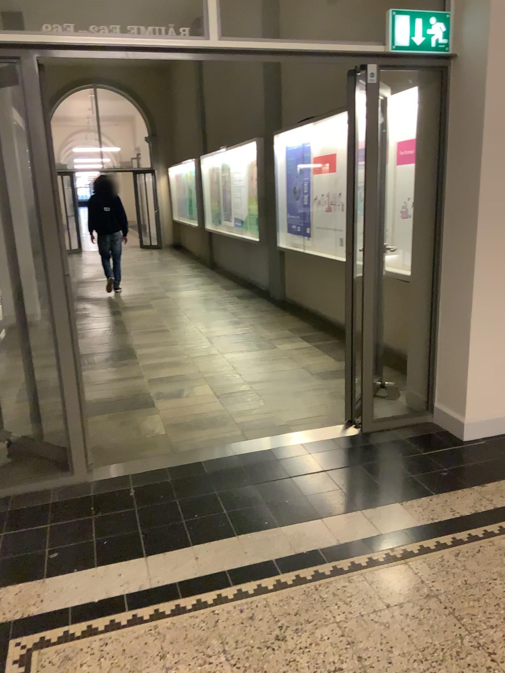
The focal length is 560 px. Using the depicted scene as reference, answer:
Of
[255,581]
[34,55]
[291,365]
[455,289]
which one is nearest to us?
[255,581]

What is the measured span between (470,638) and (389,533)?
1.98 feet

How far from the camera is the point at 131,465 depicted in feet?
10.3

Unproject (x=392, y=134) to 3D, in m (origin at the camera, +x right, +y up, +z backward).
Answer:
(0.89, 1.24, -3.55)

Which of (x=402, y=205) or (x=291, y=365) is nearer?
(x=402, y=205)

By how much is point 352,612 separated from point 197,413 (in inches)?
81.1

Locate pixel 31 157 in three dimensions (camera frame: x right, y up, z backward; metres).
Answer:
(-1.03, 0.80, -2.62)

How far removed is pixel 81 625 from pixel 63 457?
1372 millimetres

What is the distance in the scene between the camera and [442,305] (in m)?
3.36

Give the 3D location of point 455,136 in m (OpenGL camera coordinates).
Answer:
(1.12, 1.06, -3.08)

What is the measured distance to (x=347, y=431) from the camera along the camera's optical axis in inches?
137

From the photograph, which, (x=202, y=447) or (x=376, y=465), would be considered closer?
(x=376, y=465)

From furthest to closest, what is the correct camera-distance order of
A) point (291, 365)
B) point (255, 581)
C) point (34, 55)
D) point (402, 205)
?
point (291, 365)
point (402, 205)
point (34, 55)
point (255, 581)

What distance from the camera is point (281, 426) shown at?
3.61 metres

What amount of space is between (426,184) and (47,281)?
2261 millimetres

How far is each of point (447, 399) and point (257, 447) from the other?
3.91ft

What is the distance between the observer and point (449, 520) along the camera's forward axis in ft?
8.25

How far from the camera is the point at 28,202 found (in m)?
2.69

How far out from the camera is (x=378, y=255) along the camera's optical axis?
3.20m

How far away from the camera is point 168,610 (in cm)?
205

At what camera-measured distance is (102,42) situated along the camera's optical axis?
2570mm

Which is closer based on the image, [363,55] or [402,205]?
[363,55]

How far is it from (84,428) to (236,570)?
1.78 meters
